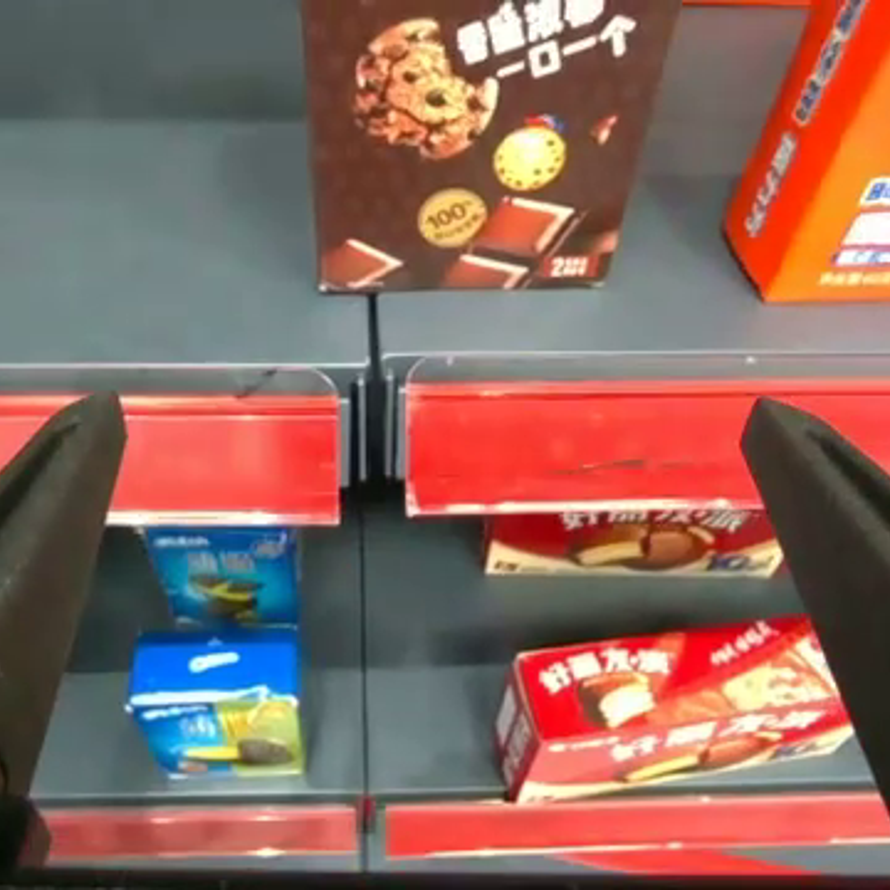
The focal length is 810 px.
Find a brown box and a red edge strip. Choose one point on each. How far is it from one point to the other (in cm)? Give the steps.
Brown box: pixel (480, 97), depth ≈ 20.6 cm
Red edge strip: pixel (97, 836), depth ≈ 54.8 cm
Offset across the image ≈ 41.9 cm
Depth offset = 54.8 - 20.6 = 34.2 cm
Distance = √(offset across the image² + depth offset²) = √(41.9² + 34.2²) = 54.1 cm
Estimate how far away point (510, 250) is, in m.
0.243
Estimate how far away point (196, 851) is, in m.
0.567
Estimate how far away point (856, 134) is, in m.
0.208
